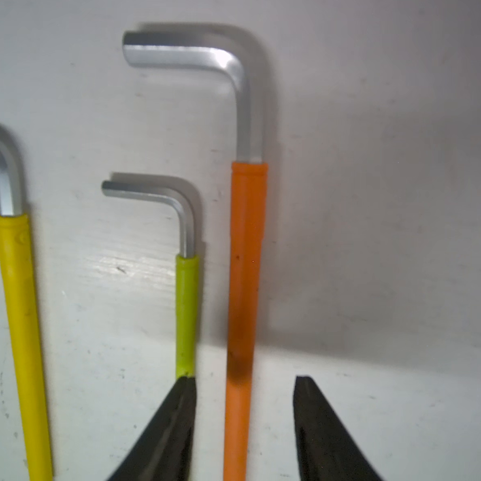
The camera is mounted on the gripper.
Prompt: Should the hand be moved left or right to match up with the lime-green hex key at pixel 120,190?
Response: left

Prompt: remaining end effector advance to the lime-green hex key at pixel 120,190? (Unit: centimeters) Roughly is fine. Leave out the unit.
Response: 3

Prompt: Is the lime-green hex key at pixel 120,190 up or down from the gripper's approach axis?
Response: up

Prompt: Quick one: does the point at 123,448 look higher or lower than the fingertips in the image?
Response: lower

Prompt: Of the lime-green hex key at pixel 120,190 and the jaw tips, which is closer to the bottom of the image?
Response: the jaw tips

